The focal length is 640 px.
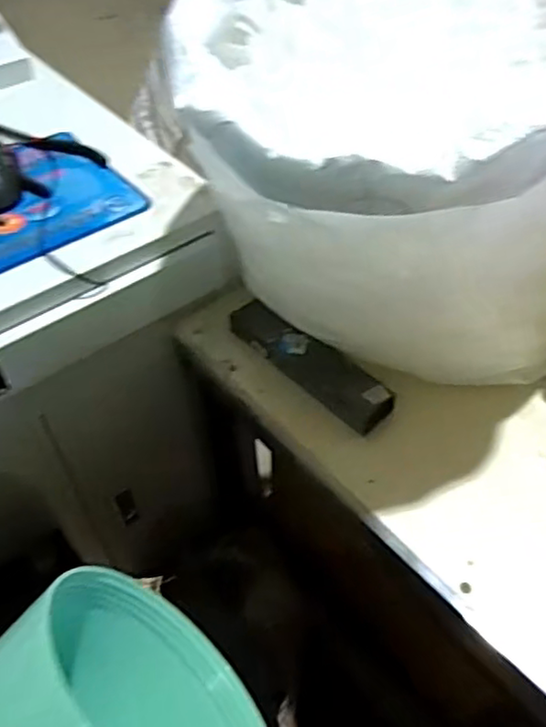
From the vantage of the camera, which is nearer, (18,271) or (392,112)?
(392,112)

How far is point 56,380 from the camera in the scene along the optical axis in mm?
685

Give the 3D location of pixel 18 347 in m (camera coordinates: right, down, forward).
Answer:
(-0.230, -0.014, 0.601)

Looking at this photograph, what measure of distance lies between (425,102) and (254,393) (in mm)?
332

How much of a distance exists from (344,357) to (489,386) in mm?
153

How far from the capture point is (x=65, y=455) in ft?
2.438

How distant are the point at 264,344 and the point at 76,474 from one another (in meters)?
0.280

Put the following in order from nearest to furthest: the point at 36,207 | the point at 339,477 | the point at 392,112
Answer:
1. the point at 392,112
2. the point at 339,477
3. the point at 36,207

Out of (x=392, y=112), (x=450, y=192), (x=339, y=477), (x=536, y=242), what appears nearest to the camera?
(x=450, y=192)

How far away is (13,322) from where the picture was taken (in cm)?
59.4

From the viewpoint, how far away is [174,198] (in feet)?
2.282

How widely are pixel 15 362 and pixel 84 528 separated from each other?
322mm

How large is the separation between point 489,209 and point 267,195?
15.2 cm

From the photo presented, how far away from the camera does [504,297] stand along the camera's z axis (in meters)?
0.522

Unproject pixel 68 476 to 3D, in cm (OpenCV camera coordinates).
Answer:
(-23.5, 13.1, 75.8)

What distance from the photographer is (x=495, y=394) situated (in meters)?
0.642

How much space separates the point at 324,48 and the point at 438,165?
0.201 metres

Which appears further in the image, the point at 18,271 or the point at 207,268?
the point at 207,268

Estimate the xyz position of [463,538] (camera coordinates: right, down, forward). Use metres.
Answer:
(0.166, 0.152, 0.546)

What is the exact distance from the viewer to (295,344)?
2.148ft

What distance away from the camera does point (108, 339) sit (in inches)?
26.31

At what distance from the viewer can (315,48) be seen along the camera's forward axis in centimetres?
51.2

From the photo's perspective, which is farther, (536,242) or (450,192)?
(536,242)
